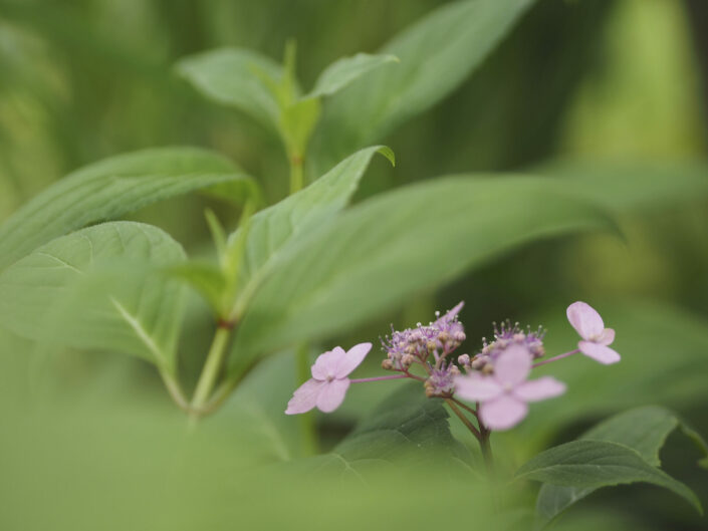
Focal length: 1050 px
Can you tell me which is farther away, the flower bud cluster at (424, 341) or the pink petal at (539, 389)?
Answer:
the flower bud cluster
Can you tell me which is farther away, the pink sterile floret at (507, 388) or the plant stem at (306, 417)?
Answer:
the plant stem
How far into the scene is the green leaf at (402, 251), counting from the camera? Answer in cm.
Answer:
24.2cm
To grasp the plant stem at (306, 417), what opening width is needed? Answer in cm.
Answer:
0.4cm
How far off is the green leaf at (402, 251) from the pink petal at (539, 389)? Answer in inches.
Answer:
1.9in
